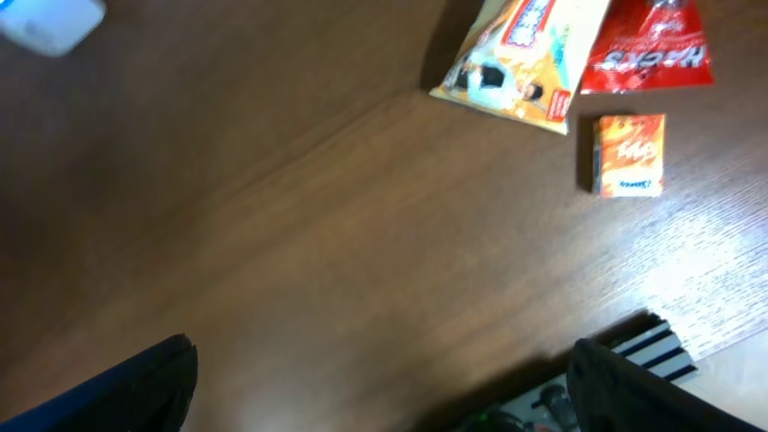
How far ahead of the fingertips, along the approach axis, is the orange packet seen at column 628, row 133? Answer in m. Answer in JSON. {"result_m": 0.285}
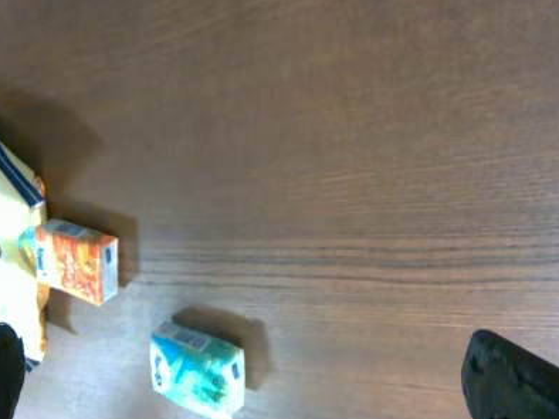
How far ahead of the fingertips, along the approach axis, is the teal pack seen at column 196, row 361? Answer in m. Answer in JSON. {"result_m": 0.179}
